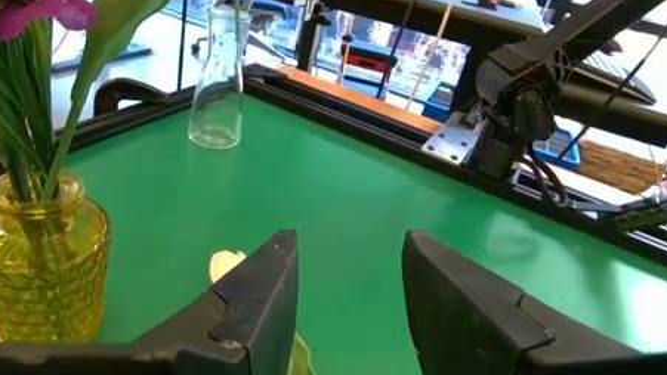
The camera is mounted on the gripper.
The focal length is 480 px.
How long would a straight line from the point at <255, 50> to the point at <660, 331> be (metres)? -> Approximately 3.347 m.
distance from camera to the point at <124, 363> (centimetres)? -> Approximately 3.4 cm.
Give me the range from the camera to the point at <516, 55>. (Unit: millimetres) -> Approximately 538 mm.
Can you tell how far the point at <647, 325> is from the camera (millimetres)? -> Approximately 439 mm.
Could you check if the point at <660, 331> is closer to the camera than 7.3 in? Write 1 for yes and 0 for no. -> 0
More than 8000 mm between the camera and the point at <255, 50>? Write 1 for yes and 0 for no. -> 0
